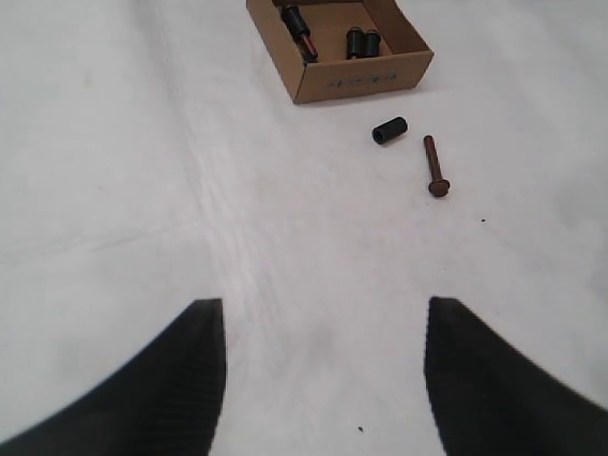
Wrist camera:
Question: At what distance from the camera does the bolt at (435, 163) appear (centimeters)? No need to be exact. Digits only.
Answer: 53

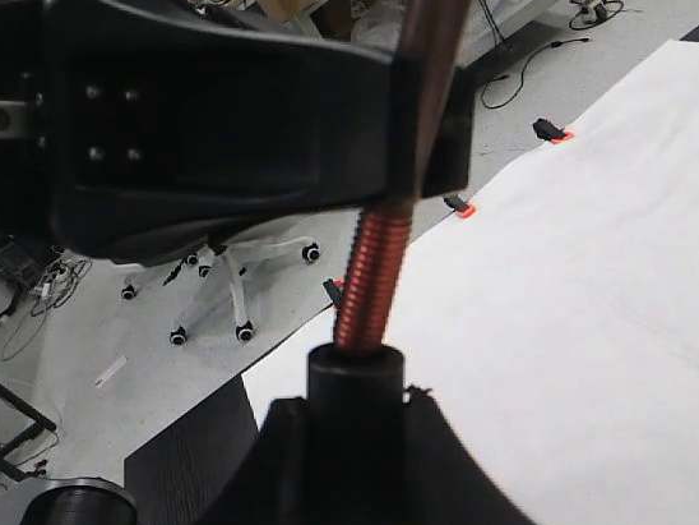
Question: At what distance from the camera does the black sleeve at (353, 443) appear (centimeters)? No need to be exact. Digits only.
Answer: 10

